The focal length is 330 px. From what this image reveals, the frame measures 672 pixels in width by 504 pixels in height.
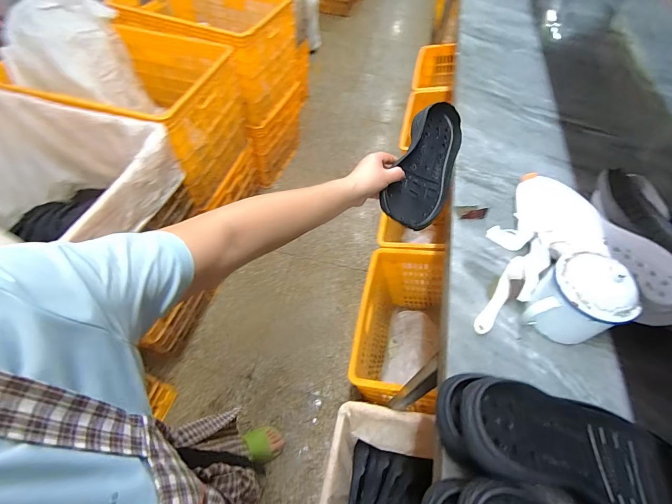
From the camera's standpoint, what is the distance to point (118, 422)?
0.748 feet

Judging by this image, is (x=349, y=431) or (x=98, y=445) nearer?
(x=98, y=445)

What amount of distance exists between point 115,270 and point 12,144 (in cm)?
122.6

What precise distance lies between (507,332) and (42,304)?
54.0cm

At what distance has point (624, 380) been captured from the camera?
0.47 metres

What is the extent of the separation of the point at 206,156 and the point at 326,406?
3.491 ft

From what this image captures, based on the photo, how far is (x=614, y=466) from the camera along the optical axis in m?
0.36

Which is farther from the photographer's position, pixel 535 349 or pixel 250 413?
pixel 250 413

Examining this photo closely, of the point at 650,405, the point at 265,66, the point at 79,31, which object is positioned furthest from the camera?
the point at 265,66

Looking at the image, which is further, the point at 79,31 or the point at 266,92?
the point at 266,92

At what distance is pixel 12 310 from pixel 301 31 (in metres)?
2.42

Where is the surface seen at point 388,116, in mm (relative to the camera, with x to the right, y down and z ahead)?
(407, -1046, 2537)

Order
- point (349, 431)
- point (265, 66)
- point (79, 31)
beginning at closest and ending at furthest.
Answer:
1. point (349, 431)
2. point (79, 31)
3. point (265, 66)

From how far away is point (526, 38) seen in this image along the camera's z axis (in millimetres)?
1058

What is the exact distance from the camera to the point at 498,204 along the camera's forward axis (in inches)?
25.50

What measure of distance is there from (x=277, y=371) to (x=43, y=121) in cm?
115.3

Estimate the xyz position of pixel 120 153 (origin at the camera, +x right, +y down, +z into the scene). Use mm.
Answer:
(-675, -307, 1031)

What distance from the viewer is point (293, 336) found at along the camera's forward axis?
145.3 cm

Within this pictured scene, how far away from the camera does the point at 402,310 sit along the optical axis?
144.1 cm

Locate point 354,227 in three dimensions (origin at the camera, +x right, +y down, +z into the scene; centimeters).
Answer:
(10.3, -13.5, 182.1)

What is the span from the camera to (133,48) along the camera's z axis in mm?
1307

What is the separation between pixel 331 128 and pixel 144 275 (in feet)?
7.20

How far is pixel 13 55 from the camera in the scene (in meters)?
1.06
